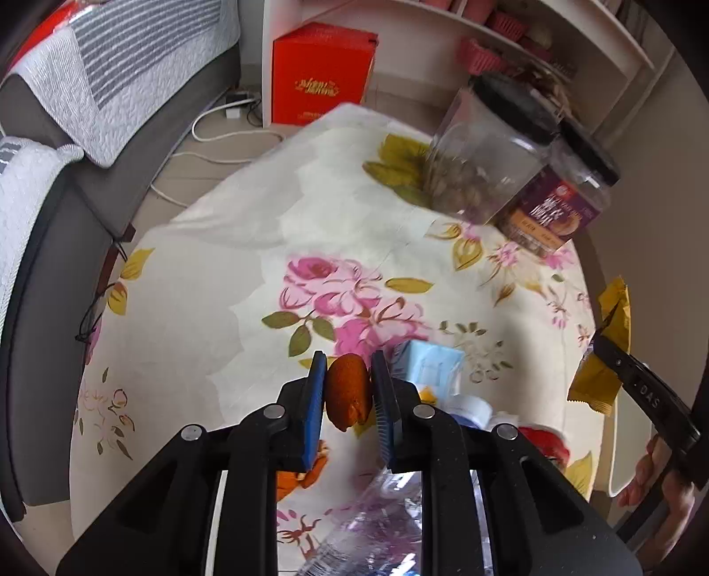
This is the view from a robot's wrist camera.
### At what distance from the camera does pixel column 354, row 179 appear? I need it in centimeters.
~29 cm

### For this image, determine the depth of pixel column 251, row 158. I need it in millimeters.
~633 mm

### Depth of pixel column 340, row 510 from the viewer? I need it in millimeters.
~163 mm

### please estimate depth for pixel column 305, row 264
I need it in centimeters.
~24 cm

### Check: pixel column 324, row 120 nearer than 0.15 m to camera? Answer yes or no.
No

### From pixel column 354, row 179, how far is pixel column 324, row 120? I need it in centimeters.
~13 cm

